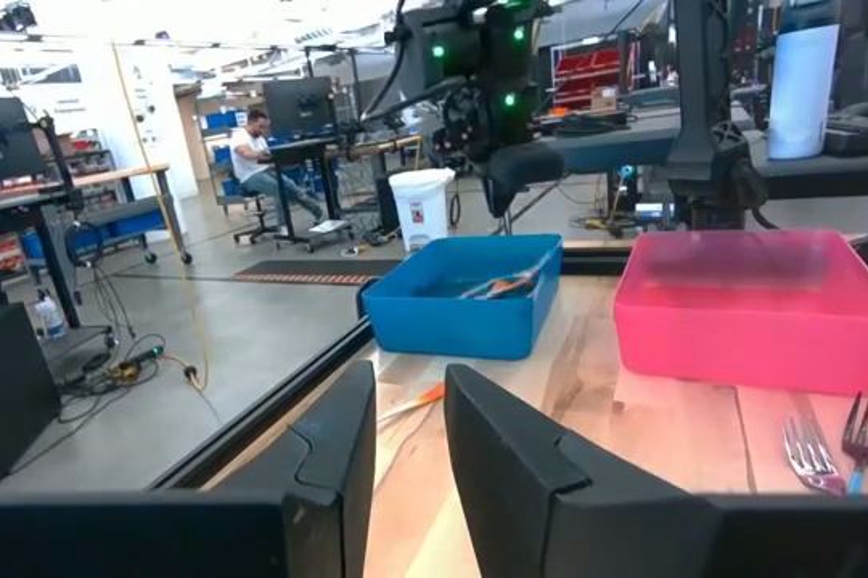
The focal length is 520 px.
Operator: Moving forward 8cm along where it's aimed, does the hand stay short of the silver fork?
Robot: yes
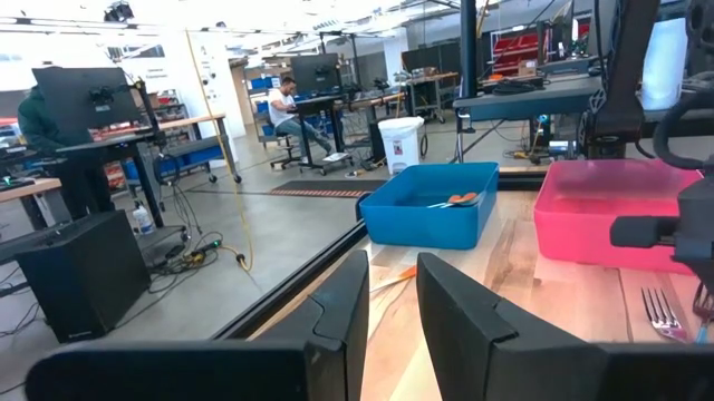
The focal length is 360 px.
Operator: Moving forward 50cm along where it's aimed, does the hand stay short of the silver fork?
Robot: no
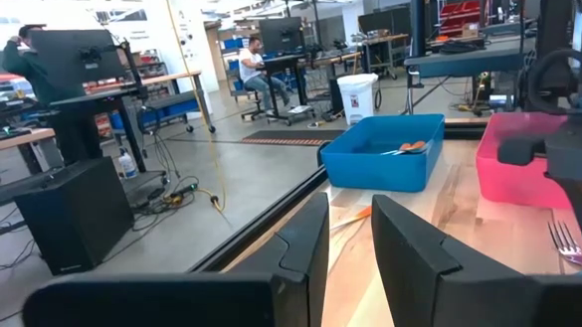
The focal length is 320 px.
Operator: Moving forward 30cm along where it's aimed, does the hand stay short of the silver fork?
Robot: no
